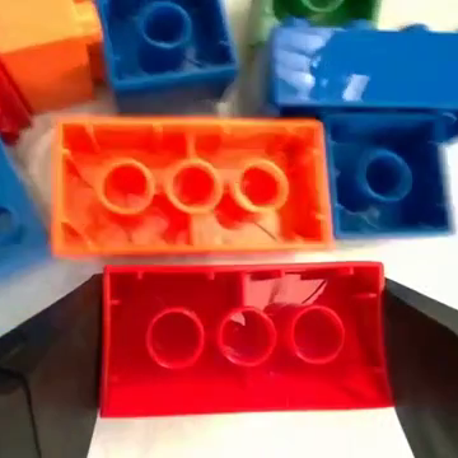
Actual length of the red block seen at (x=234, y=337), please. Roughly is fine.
I'd say 6cm.
